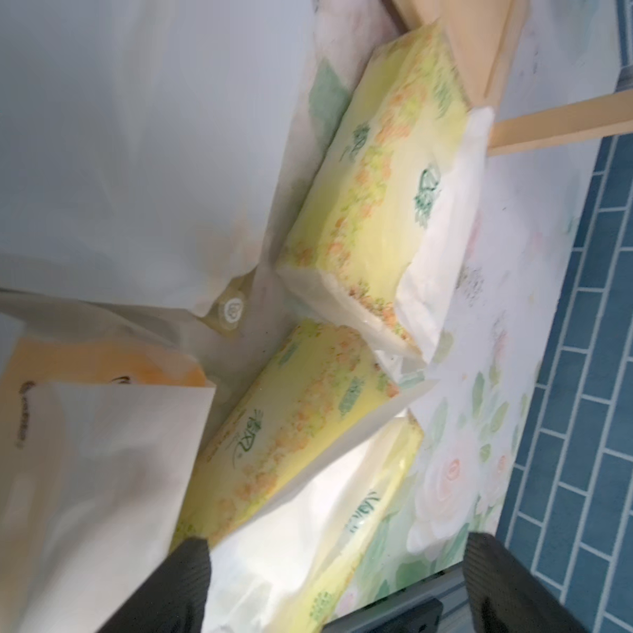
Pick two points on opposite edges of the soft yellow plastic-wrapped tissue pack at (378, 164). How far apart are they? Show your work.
Physical size: about 13.5 cm
Endpoints: (341, 323), (410, 32)
Size in pixels = sqrt((410 - 341)^2 + (323 - 32)^2) = 299 px
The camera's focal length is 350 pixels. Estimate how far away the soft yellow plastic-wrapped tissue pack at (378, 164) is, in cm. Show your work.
Distance from the camera = focal length * physical size / size in pixels = 350 * 13.5 / 299 = 15.8 cm
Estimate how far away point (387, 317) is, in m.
0.17
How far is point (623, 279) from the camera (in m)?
0.53
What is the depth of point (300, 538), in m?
0.15
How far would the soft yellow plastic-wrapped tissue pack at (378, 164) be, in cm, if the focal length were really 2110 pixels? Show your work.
Distance from the camera = focal length * physical size / size in pixels = 2110 * 13.5 / 299 = 95.3 cm
